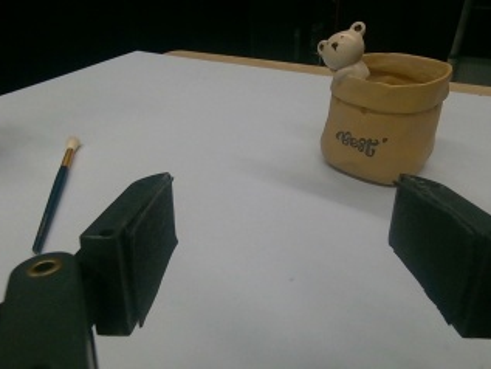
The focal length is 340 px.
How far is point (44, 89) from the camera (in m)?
0.507
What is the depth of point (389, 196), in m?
0.241
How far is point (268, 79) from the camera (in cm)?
47.6
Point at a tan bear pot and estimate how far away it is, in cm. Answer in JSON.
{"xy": [384, 107], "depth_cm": 21.5}
